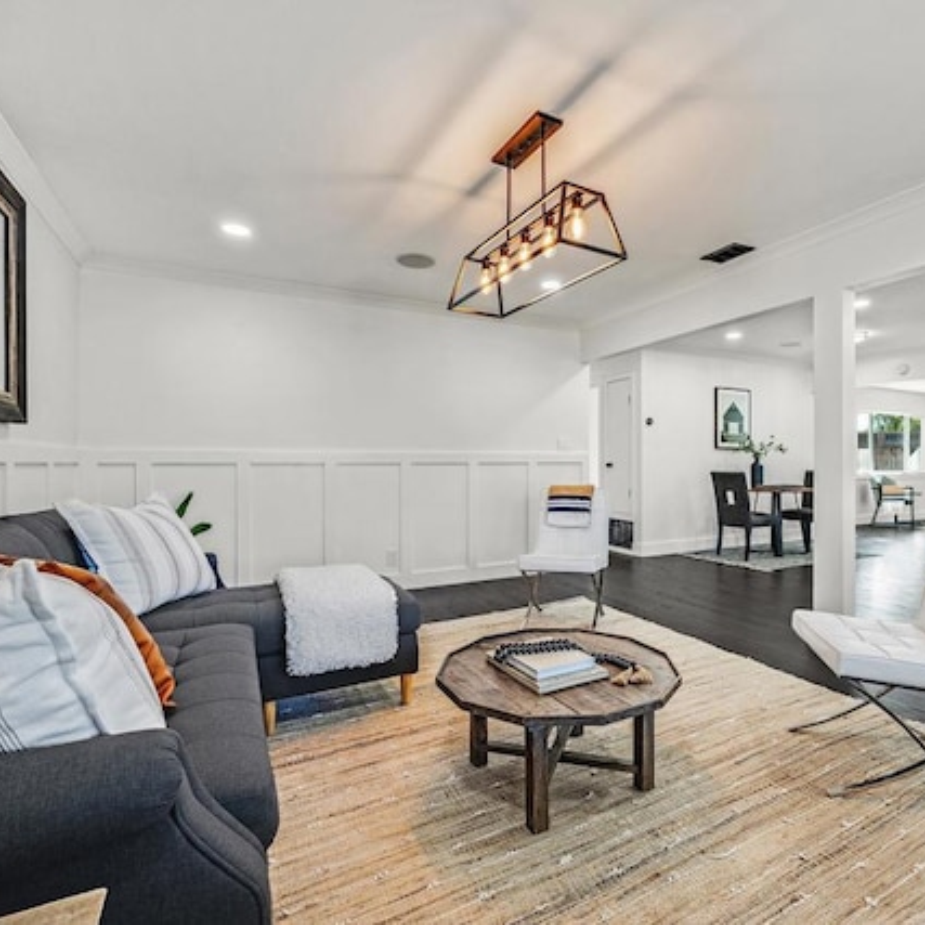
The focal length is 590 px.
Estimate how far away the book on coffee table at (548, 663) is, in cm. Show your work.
Opposite edges: (488, 655), (608, 676)
Physical size ≈ 39.6 cm
Apparent size = √((608 - 488)² + (676 - 655)²) = 122 px
Depth = focal length × physical size / apparent size = 590 × 39.6 / 122 = 191.5 cm
